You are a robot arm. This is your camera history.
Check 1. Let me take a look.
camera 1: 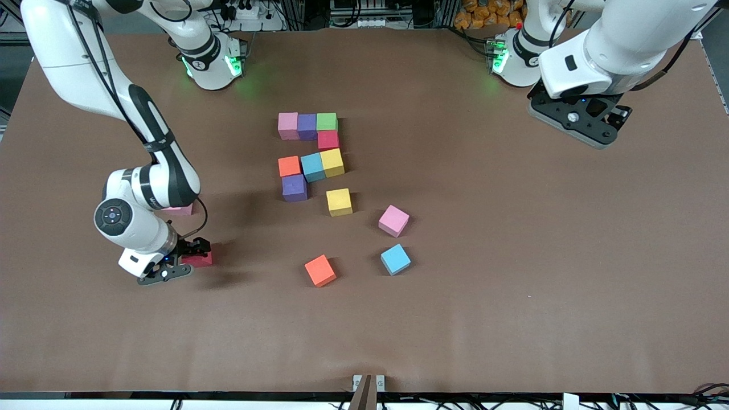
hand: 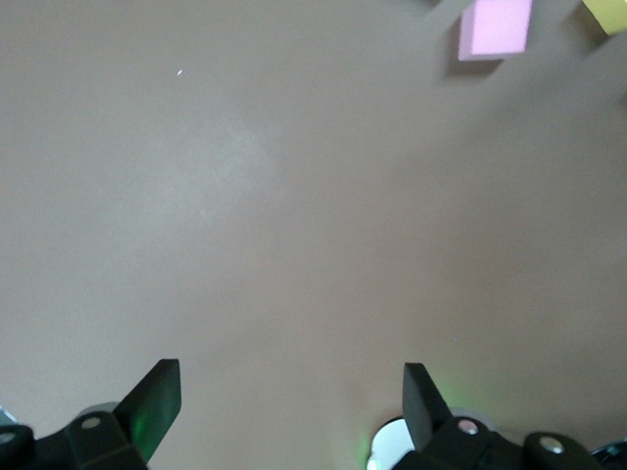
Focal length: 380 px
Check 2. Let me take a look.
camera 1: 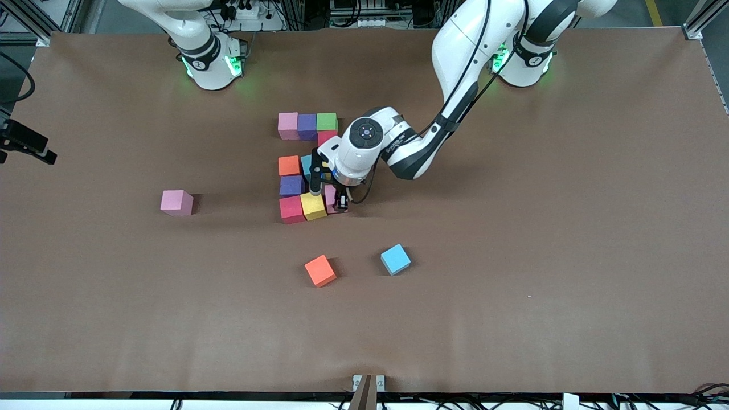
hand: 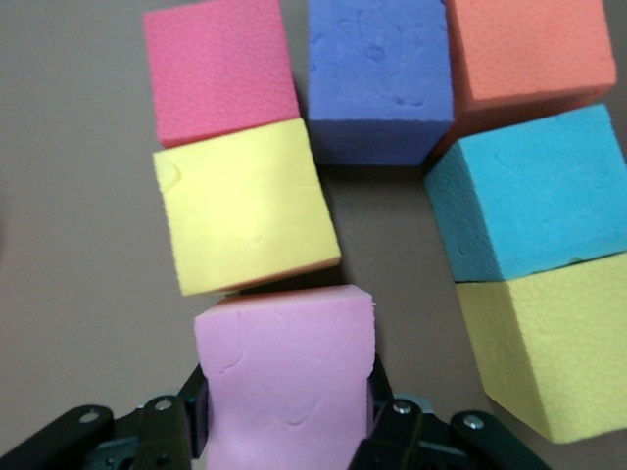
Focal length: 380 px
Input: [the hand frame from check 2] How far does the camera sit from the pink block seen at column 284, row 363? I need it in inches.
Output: Approximately 5.1 inches
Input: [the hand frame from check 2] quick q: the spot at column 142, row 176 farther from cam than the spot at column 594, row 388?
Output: Yep
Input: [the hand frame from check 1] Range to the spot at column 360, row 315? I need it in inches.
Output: Approximately 25.8 inches
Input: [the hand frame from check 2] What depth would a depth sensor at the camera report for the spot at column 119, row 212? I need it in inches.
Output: Approximately 8.4 inches
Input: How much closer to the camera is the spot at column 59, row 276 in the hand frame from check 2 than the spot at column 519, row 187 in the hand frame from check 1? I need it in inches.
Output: 14.1 inches
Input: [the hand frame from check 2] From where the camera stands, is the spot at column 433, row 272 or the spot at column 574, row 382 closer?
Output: The spot at column 574, row 382
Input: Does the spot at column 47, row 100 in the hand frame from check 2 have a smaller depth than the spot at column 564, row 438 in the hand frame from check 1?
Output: Nope
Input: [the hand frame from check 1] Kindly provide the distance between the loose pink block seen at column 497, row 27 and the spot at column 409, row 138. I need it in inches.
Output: Approximately 6.7 inches
